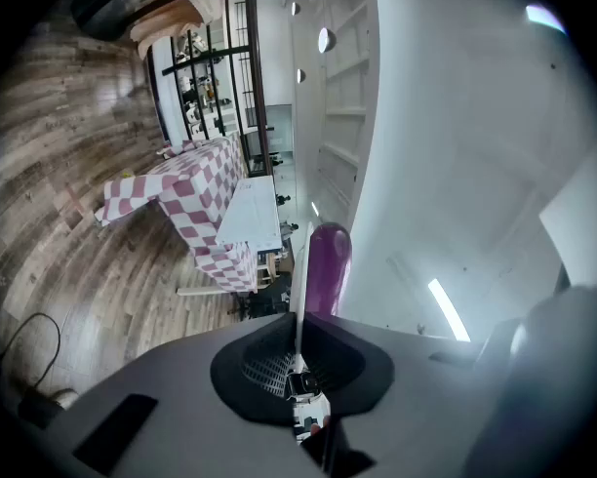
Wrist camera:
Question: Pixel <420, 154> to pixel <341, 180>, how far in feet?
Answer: 12.5

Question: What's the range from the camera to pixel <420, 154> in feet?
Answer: 5.2

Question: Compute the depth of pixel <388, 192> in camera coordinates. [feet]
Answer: 6.5

